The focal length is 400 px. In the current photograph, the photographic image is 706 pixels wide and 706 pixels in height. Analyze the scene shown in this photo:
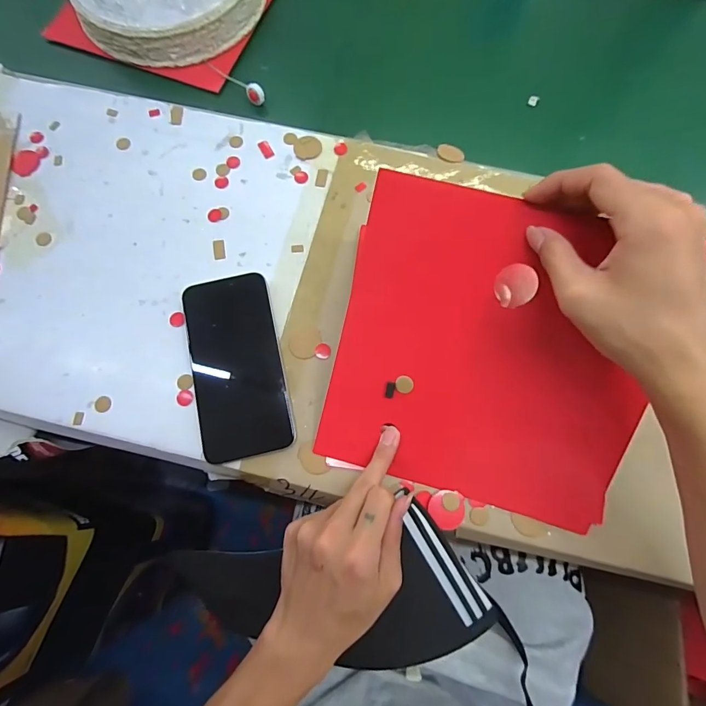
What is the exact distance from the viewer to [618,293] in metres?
0.20

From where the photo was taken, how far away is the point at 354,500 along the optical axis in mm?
282

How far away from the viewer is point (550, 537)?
31.2 centimetres

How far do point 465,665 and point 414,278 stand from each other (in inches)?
15.80

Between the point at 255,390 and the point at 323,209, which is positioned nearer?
the point at 255,390

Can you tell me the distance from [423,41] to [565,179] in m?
0.43

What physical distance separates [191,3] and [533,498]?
1.859 feet

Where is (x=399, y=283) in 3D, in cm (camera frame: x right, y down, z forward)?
(3.4, -5.0, 28.9)

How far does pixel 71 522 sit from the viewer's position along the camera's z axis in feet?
1.45

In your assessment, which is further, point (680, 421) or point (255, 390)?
point (255, 390)

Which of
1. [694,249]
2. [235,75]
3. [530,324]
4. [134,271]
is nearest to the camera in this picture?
[694,249]

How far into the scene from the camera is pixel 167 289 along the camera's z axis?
372mm

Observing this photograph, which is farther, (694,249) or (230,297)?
(230,297)

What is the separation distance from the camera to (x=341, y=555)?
254mm

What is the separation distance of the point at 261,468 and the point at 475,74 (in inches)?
22.59

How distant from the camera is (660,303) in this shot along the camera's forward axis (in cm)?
19.4

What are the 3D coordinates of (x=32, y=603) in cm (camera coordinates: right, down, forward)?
(-33.1, 25.9, 41.2)

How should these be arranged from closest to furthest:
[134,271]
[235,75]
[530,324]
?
[530,324]
[134,271]
[235,75]

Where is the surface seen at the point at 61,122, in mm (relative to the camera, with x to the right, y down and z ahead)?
(-304, -240, 416)

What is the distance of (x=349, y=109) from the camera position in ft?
1.72

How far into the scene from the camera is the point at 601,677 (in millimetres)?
630

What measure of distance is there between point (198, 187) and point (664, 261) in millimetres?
386

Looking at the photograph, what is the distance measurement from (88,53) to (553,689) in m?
0.86
